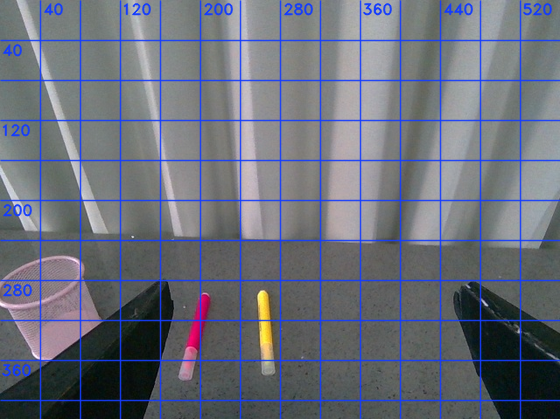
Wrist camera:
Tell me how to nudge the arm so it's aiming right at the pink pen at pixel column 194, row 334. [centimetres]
Left: 11.8cm, down: 28.6cm.
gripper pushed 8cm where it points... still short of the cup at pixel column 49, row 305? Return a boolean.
True
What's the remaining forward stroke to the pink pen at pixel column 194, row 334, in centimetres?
23.1cm.
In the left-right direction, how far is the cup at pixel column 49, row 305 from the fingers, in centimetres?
Left: 25.9cm.
